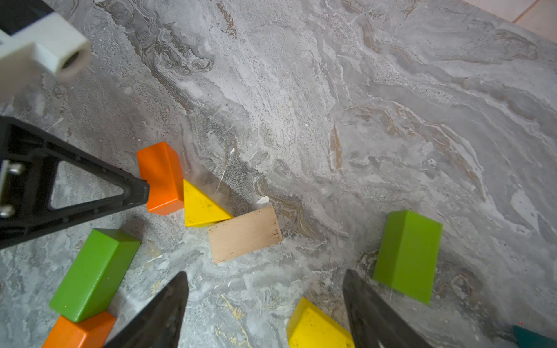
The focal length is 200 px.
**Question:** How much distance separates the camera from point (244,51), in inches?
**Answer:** Roughly 10 in from the viewpoint.

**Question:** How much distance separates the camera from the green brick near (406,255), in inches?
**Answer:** Roughly 6 in from the viewpoint.

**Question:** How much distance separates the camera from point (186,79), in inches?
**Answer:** Roughly 10 in from the viewpoint.

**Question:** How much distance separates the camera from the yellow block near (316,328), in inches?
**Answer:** Roughly 6 in from the viewpoint.

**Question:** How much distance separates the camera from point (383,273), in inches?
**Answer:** Roughly 6 in from the viewpoint.

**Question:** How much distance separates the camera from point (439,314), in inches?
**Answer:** Roughly 7 in from the viewpoint.

